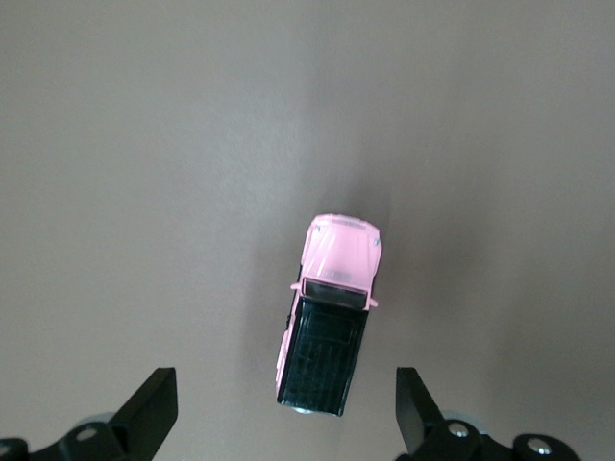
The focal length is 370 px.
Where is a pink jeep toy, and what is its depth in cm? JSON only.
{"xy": [342, 249], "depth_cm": 22.8}
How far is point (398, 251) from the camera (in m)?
0.266
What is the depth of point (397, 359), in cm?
27.5
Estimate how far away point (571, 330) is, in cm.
27.1
